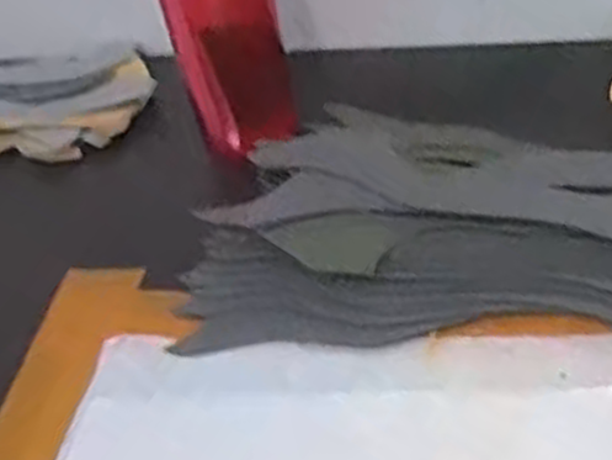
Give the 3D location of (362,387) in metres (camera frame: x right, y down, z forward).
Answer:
(0.027, 0.073, 0.448)

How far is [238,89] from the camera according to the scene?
1.850 feet

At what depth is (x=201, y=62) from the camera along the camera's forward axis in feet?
1.776

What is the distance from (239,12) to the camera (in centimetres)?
54.0

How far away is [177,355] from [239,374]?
38 millimetres

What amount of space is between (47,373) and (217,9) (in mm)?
203

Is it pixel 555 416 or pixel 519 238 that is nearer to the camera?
pixel 555 416

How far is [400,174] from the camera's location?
0.509 m

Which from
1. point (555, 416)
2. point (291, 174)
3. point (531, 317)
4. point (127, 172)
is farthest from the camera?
point (127, 172)

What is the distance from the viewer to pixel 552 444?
402 millimetres

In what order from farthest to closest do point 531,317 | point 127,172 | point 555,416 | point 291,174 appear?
point 127,172
point 291,174
point 531,317
point 555,416

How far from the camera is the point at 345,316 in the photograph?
0.471 metres

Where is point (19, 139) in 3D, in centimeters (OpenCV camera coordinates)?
(-18.0, -5.8, 67.2)

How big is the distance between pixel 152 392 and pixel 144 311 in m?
0.061

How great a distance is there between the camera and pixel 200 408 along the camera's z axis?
45.0 cm

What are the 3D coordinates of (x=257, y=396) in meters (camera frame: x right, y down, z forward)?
(-0.020, 0.076, 0.451)

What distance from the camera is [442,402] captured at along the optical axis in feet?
1.424

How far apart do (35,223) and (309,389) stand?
0.303 metres

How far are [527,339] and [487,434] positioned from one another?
56 mm

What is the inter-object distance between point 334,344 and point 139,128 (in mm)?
263

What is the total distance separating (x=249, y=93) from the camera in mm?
570

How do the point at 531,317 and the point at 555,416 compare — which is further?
the point at 531,317

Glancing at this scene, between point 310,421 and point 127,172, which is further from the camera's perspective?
point 127,172
